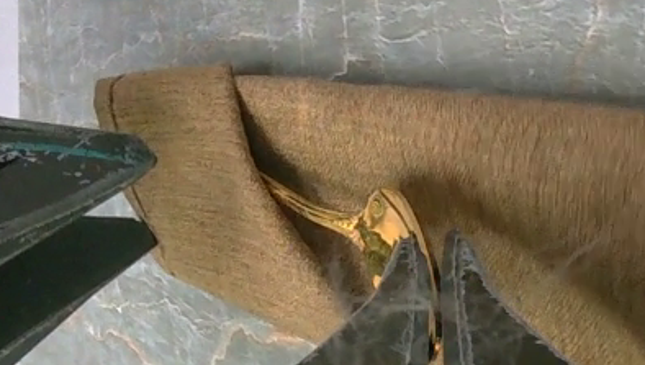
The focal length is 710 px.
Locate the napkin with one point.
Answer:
[608, 189]

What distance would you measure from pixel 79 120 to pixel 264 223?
187mm

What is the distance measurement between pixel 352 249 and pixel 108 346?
0.220 meters

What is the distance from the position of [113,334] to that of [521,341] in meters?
0.322

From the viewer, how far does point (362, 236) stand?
0.197 meters

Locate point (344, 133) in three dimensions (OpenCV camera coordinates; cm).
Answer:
(0.7, -1.3, 19.3)

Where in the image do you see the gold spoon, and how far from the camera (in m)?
(370, 218), 0.190 m

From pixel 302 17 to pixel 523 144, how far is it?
0.353ft

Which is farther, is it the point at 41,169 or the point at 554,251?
the point at 41,169

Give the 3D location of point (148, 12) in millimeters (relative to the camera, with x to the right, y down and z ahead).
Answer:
(-71, -71, 310)

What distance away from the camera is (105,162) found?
0.229 m

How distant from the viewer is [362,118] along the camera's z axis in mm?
188

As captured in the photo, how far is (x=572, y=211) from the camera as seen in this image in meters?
0.143

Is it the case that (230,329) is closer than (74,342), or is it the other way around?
(230,329)

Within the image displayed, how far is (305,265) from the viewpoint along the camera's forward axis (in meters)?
0.216

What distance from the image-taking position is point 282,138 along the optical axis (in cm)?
21.4

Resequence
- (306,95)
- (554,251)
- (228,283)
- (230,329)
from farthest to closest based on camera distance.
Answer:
(230,329), (228,283), (306,95), (554,251)

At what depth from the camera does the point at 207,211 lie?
248mm

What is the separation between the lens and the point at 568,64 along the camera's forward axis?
0.162 meters
